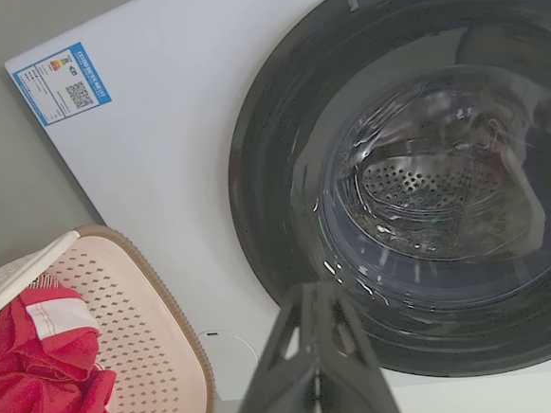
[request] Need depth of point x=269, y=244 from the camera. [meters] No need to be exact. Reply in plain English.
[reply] Point x=269, y=244 is at a depth of 0.55 m.
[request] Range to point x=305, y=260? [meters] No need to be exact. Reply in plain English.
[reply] The camera is separated from point x=305, y=260 by 0.55 m.
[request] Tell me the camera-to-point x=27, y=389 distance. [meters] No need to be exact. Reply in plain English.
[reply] Point x=27, y=389 appears at a camera distance of 0.42 m.
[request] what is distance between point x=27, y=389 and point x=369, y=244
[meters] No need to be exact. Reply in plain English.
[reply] From point x=27, y=389 to point x=369, y=244 it is 0.38 m.
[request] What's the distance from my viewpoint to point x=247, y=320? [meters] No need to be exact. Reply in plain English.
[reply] Seen from the camera, point x=247, y=320 lies at a depth of 0.66 m.
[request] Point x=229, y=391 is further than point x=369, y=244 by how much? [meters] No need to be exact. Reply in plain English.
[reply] The depth gap between point x=369, y=244 and the farther point x=229, y=391 is 0.19 m.
